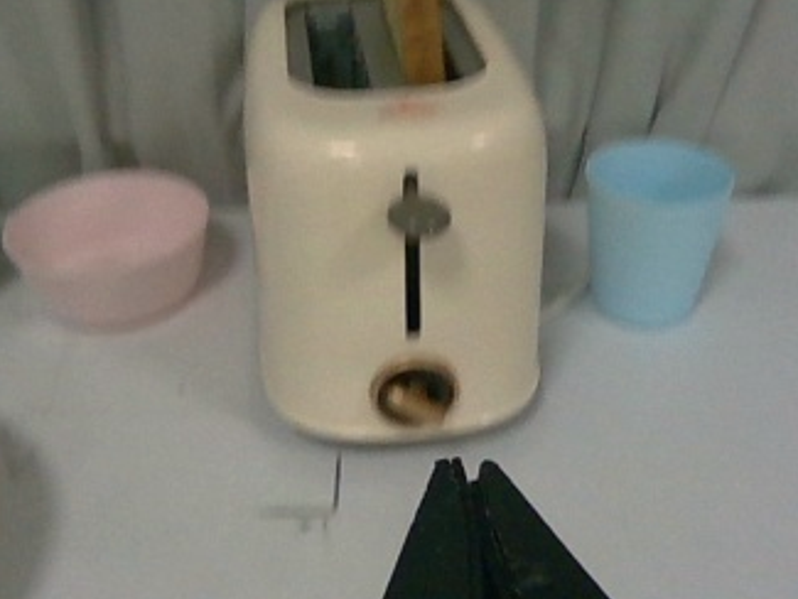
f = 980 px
**Question:** Determine the length of the light blue cup.
A) 4 inches B) 7 inches
**Answer:** A

**Question:** Determine the length of the cream toaster.
A) 3 inches B) 8 inches C) 5 inches
**Answer:** B

**Question:** For a 1.6 inches opening, is the light blue cup narrow enough?
A) Yes B) No
**Answer:** B

